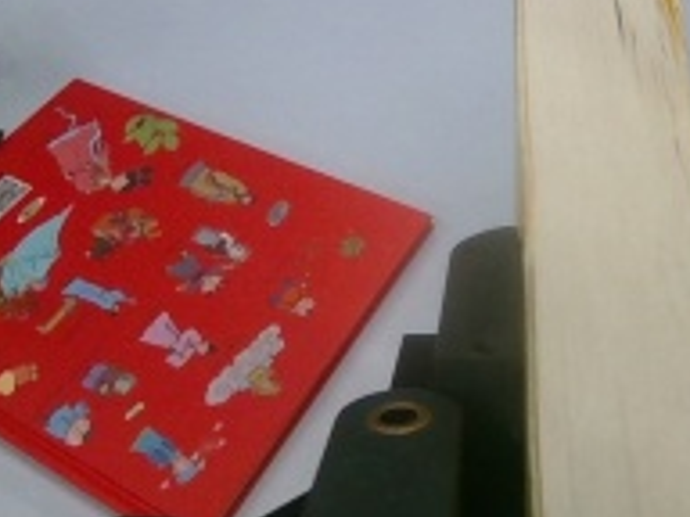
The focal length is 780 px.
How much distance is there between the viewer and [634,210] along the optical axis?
0.261ft

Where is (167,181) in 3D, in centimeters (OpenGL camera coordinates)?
(-8.7, 4.0, -42.3)

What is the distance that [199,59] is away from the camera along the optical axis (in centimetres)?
49.1

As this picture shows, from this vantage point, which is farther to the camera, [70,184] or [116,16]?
[116,16]

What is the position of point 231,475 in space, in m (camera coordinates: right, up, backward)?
(-0.042, -0.085, -0.324)

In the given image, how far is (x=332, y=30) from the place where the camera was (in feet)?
1.570

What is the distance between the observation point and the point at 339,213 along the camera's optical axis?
0.384 metres

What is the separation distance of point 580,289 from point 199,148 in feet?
1.230

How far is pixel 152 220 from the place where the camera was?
410 millimetres

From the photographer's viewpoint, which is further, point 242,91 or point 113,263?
point 242,91

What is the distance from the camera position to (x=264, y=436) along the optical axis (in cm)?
33.1

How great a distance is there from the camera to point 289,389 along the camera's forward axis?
13.36 inches

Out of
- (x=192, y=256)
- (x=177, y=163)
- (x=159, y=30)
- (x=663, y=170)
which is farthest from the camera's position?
(x=159, y=30)

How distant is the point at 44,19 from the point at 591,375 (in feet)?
1.811

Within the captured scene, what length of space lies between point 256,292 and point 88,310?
0.079 metres

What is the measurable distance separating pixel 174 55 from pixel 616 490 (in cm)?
47.6

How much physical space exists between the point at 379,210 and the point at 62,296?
0.496 feet

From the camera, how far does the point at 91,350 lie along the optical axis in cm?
37.5

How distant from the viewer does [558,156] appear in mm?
86

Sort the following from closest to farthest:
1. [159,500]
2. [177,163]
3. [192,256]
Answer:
[159,500]
[192,256]
[177,163]

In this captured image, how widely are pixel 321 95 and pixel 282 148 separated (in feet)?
0.140

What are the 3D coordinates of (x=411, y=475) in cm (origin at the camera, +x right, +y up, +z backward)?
(0.6, -1.8, -6.6)

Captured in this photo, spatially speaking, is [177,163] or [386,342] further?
[177,163]
